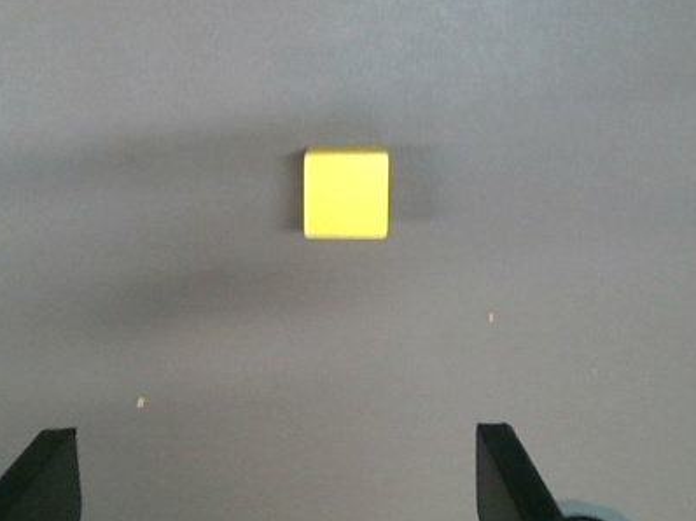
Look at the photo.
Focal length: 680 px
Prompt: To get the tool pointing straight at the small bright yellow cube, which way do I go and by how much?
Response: 25 mm right, 40 mm up

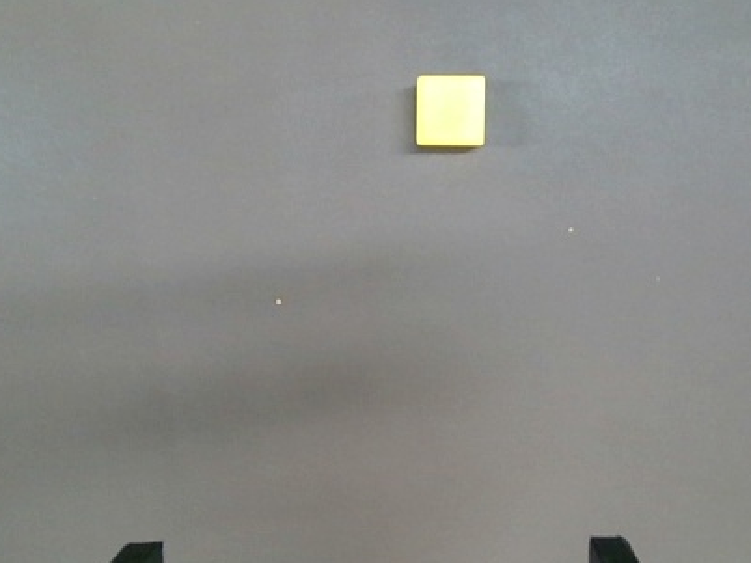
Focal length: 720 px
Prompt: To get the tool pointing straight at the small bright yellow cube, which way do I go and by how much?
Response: 33 mm right, 154 mm up

